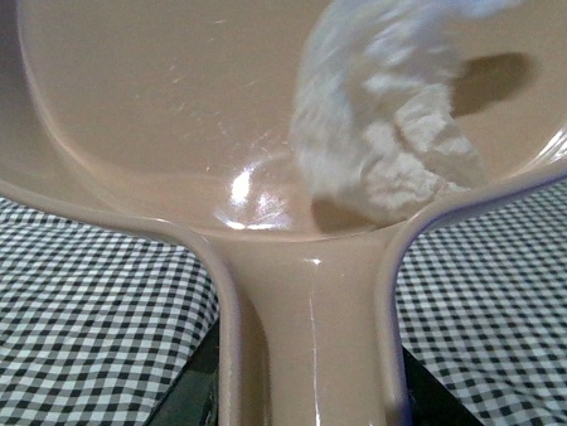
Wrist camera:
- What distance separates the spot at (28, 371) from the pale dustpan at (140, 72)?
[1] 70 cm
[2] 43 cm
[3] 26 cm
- [2]
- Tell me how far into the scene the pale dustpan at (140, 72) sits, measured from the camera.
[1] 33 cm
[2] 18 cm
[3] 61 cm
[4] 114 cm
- [2]
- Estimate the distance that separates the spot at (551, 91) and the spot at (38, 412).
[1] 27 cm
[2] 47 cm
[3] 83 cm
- [2]
